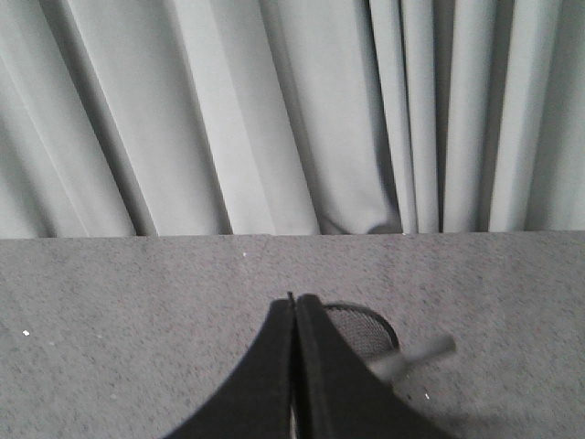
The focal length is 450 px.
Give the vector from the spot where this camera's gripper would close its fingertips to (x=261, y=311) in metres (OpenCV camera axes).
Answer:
(-0.039, 0.082, 0.386)

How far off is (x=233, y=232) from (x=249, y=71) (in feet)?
0.818

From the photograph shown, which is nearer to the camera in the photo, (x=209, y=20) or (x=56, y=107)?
(x=209, y=20)

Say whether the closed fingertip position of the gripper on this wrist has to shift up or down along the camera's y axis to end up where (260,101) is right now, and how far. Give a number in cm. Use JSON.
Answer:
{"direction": "up", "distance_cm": 16.6}

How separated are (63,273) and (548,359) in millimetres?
588

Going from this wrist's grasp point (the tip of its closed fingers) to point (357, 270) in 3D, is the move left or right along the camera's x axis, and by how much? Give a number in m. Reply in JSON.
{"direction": "right", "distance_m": 0.074}

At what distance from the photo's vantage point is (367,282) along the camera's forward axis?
1.716 feet

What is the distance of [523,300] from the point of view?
0.465 meters

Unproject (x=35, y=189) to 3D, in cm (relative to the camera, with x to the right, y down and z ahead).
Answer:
(-41.5, -3.2, 71.8)

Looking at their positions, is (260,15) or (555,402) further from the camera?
(260,15)

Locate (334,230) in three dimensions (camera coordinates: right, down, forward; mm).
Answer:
(57, 30, 673)

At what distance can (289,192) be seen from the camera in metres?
0.617

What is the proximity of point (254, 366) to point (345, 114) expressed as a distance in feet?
1.718

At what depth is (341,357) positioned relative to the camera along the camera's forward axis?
0.083 meters

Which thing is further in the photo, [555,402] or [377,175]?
[377,175]

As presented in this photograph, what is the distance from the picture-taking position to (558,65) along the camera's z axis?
0.498 m

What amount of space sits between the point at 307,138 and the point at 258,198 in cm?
10.8

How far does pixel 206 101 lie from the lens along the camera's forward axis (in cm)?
57.1

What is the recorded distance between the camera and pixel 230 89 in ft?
1.786

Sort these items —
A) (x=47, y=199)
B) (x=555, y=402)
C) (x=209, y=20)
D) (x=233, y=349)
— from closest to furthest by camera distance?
(x=555, y=402) → (x=233, y=349) → (x=209, y=20) → (x=47, y=199)

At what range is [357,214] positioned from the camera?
655 millimetres

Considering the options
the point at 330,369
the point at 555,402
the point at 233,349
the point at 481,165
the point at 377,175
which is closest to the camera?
the point at 330,369

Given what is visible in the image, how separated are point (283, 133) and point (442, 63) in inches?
8.13

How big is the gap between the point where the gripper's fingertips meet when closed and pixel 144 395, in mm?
368

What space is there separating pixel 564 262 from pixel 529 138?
0.145 m

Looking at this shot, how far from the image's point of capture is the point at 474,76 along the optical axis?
1.621 feet

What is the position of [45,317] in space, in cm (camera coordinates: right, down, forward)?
(-30.2, 13.0, 54.5)
